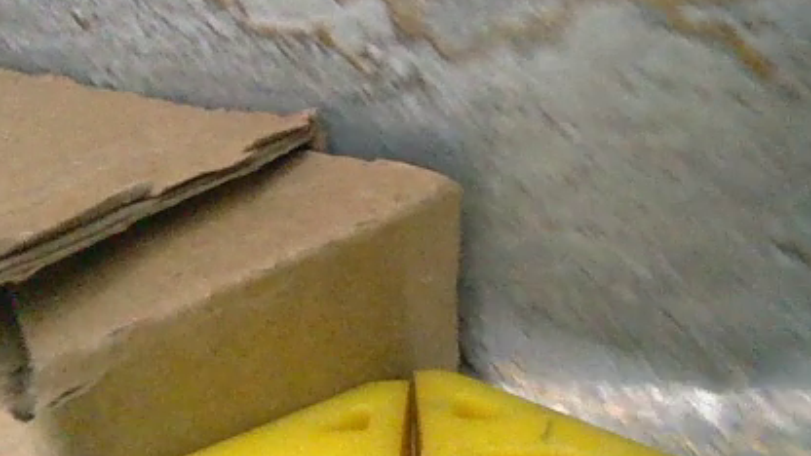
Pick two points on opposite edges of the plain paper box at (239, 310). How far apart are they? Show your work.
Physical span ≈ 4.9 cm
Edge pixels: (32, 386), (458, 230)
Span in the image = √((458 - 32)² + (386 - 230)²) = 454 px
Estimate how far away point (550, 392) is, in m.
0.10
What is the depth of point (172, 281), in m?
0.07
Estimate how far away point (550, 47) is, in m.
0.08
